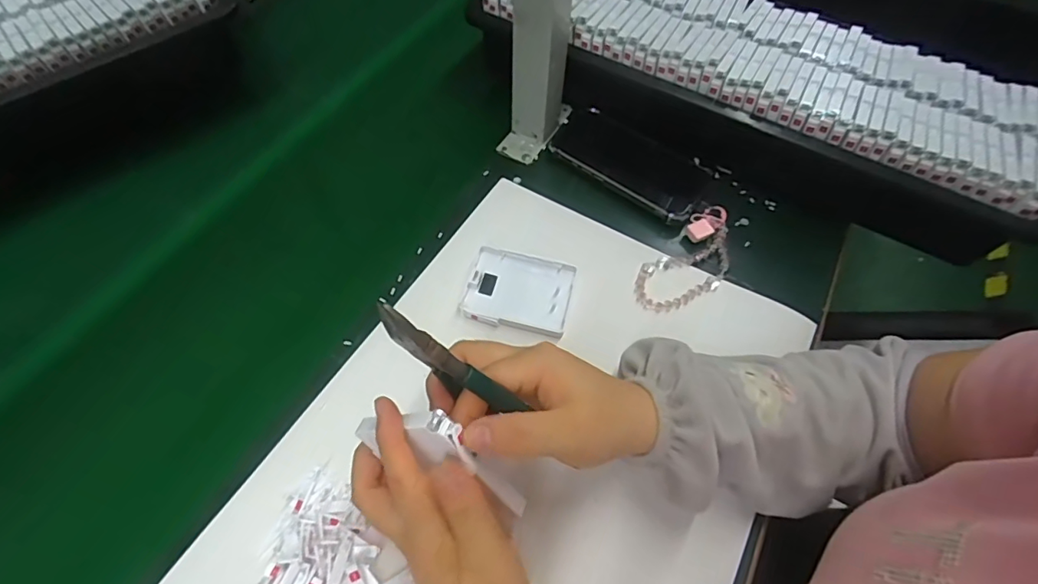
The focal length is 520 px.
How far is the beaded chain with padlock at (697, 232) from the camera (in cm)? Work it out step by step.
Edges: (727, 213), (637, 303)
Physical size ≈ 11.2 cm
Size in the image = sqrt((727 - 637)^2 + (303 - 213)^2) = 127 px
Distance from the camera = focal length * physical size / size in the image = 520 * 11.2 / 127 = 45.9 cm
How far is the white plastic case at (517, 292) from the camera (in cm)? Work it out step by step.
Edges: (467, 280), (570, 302)
Physical size ≈ 8.9 cm
Size in the image = sqrt((570 - 467)^2 + (302 - 280)^2) = 105 px
Distance from the camera = focal length * physical size / size in the image = 520 * 8.9 / 105 = 44.1 cm
